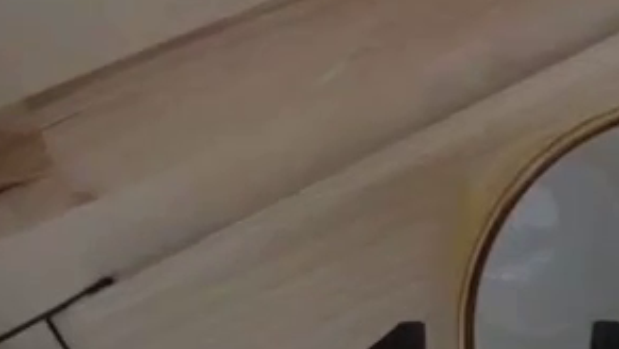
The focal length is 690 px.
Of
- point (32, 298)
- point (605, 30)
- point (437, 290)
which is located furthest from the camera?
point (32, 298)

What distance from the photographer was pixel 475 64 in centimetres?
29.1

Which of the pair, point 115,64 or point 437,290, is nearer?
point 437,290

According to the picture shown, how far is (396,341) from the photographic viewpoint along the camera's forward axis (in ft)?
0.31

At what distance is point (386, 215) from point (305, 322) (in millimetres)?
50

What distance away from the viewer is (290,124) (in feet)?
0.98

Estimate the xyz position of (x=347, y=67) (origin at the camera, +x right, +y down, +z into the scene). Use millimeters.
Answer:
(17, -44, 295)

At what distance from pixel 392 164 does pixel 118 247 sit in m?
0.12

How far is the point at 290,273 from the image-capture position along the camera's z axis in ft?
0.85

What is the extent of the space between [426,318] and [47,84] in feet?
0.58

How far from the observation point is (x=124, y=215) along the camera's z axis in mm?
305

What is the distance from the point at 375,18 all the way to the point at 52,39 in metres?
0.13

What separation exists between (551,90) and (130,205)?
177 mm

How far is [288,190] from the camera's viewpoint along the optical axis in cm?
30.0

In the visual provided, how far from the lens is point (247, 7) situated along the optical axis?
29.7 centimetres

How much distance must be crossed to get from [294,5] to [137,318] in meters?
0.14

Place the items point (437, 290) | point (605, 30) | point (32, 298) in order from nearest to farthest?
point (437, 290), point (605, 30), point (32, 298)

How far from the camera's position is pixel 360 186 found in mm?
255

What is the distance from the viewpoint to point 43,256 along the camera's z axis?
12.14 inches

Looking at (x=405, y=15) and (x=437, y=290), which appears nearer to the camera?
(x=437, y=290)

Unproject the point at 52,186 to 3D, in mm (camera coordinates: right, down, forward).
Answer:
(-101, 6, 306)

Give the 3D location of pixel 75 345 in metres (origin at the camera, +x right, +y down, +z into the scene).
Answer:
(-0.082, 0.062, 0.263)
